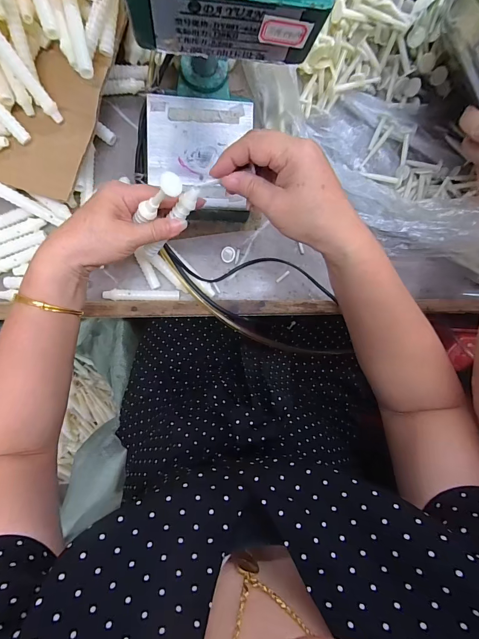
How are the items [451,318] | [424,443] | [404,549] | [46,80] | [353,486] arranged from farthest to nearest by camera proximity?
[451,318]
[46,80]
[424,443]
[353,486]
[404,549]

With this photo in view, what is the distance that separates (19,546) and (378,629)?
0.237m

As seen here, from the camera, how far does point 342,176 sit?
16.44 inches

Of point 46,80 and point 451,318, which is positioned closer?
point 46,80

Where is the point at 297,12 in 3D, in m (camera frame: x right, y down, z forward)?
(0.026, -0.139, 0.151)

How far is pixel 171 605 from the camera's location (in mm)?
174

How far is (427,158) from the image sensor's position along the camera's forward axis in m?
0.452

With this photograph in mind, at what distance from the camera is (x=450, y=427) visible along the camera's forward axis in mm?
280

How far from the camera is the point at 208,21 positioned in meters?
0.154

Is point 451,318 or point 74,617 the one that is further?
point 451,318

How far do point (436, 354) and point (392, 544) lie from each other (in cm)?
17.5

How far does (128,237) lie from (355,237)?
193mm

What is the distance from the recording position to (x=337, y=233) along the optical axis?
0.836 ft

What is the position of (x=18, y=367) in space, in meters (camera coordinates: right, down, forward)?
(-0.197, 0.044, 0.269)

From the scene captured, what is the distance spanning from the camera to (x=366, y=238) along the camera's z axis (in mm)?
263

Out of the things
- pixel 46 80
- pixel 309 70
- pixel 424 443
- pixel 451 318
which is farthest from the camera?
pixel 451 318

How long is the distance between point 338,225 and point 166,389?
327 millimetres

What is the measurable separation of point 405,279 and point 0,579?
0.526m

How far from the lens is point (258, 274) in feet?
1.403

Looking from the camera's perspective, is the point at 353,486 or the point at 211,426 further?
the point at 211,426

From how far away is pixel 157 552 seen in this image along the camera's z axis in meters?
0.190

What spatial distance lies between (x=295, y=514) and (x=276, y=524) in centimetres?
1.4

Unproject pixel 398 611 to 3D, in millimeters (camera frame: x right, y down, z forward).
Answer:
(91, 168, 174)
